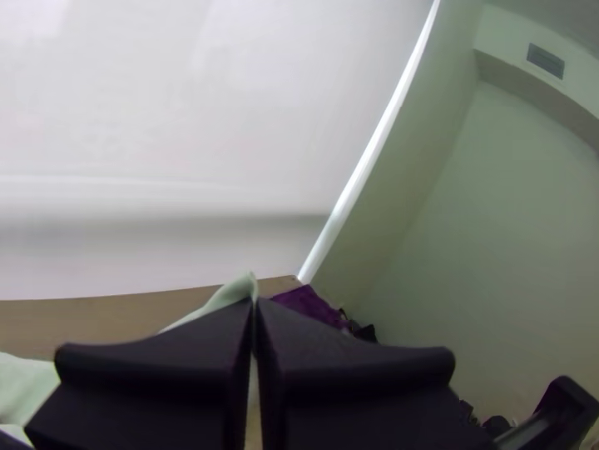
Compute the depth of pixel (261, 22) in camera coordinates. I need it in inches. 18.0in.
Estimate the distance from the camera to pixel (63, 93). I need it in inches. I'd say 11.6in.
Tell me which of pixel (129, 223) and pixel (135, 287) sits nearer to the lens. That's pixel (129, 223).
